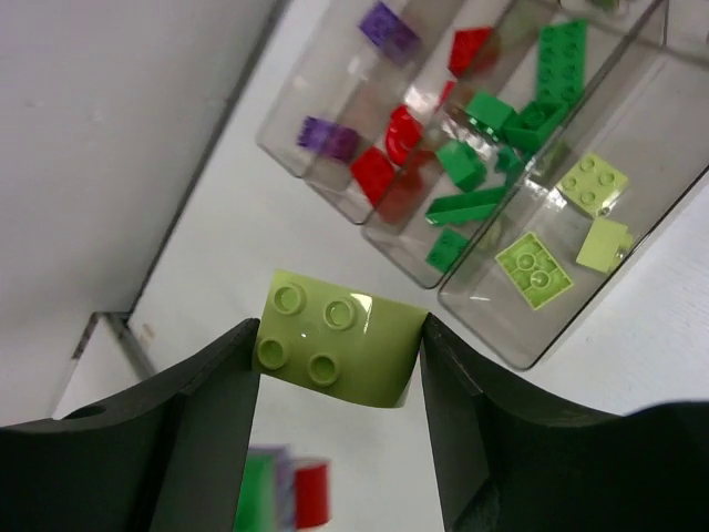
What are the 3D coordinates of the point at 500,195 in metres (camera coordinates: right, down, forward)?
(0.108, -0.055, 0.328)

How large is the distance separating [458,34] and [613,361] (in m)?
0.273

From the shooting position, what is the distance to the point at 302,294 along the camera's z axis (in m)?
0.129

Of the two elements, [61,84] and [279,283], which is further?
[61,84]

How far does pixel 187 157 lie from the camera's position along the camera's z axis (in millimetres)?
632

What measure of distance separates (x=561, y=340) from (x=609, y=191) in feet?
0.336

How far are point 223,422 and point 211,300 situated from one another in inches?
17.52

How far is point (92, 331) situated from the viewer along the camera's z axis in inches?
26.22

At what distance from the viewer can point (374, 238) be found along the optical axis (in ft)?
1.140

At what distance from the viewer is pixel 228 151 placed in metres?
0.530

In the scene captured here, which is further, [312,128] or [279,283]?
[312,128]

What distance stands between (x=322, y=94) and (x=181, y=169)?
0.982 ft

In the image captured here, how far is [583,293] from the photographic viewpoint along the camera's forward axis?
305mm

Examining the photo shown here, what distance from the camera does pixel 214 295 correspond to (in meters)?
0.521

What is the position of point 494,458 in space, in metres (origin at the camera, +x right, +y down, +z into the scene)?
(0.021, 0.029, 0.067)

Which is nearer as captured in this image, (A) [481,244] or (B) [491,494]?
(B) [491,494]

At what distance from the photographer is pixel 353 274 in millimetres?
415
